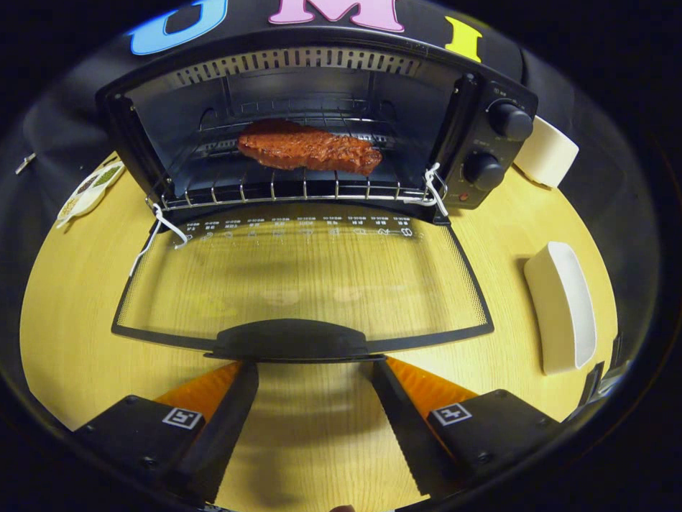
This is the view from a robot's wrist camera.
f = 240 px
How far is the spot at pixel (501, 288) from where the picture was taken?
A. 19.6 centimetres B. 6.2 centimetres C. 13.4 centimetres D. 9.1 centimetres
A.
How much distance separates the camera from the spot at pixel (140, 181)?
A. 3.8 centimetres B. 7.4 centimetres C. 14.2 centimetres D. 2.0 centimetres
C.
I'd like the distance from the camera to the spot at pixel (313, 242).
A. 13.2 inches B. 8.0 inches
B.
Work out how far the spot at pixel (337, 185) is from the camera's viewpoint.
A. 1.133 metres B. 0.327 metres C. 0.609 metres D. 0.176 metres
D.
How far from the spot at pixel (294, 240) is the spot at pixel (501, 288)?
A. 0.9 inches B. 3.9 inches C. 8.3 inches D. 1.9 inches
C.
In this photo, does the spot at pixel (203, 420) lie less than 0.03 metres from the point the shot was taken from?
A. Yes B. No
B.
